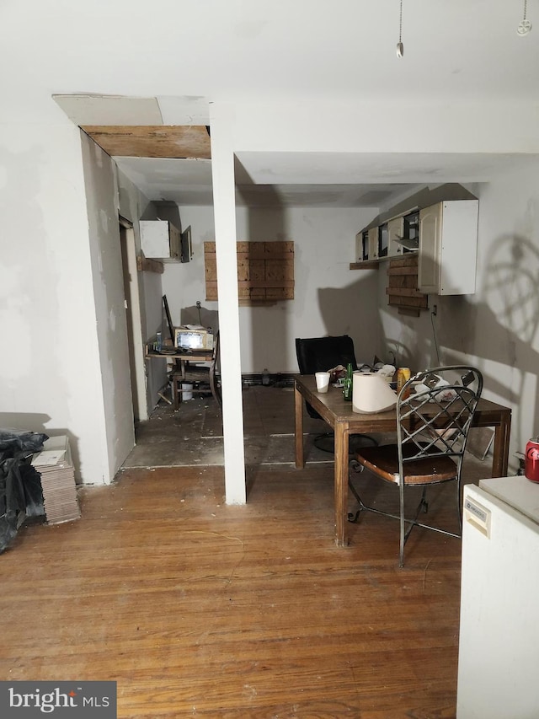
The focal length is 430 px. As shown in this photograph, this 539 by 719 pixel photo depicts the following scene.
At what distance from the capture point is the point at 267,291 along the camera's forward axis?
19.8ft

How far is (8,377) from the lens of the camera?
2.96 m

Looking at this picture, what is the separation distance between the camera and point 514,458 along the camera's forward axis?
3.08 m

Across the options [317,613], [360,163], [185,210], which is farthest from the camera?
[185,210]

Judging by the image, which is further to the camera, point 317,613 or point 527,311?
point 527,311

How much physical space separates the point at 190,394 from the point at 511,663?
15.5 feet

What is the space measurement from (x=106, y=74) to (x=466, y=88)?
195 centimetres

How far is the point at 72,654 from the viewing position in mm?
1670

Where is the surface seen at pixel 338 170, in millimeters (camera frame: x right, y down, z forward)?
(483, -1310, 2990)

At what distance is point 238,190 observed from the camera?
5023 millimetres

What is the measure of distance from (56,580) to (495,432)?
93.9 inches

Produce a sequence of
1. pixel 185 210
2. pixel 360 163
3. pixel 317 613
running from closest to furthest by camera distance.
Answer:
pixel 317 613 < pixel 360 163 < pixel 185 210

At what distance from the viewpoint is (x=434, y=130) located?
2.62m

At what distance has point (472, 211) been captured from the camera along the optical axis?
3.40 m

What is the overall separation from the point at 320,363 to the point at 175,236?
2.64m

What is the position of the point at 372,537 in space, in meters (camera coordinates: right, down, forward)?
(0.58, 1.00, 2.42)

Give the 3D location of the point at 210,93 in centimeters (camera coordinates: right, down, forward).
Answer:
(-33, -148, 239)

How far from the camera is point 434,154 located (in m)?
2.68

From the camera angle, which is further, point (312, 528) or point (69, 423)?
point (69, 423)

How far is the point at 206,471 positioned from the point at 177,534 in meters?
0.85

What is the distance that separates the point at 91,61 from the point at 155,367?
11.6 feet

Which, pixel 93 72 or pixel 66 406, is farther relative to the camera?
pixel 66 406

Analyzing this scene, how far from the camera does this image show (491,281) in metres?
3.31
